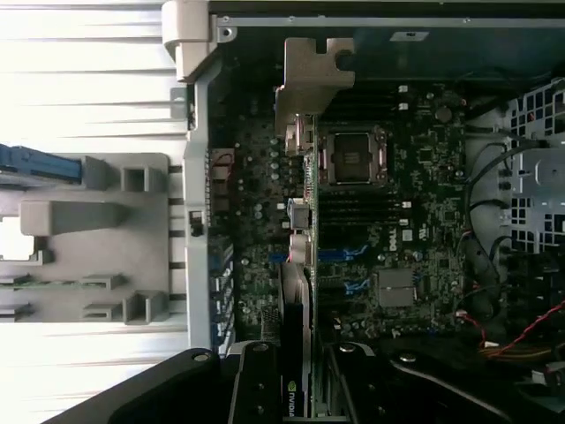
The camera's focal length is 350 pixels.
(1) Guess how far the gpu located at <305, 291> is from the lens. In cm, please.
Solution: 13.7 cm.
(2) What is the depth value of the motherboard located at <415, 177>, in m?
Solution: 0.422 m.
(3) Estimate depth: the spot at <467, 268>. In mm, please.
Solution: 431 mm.
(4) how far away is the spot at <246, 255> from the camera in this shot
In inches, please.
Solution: 16.4 in.
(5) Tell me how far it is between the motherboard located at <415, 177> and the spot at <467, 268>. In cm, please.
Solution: 13.2 cm.
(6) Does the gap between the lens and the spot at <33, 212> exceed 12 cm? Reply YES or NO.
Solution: YES.
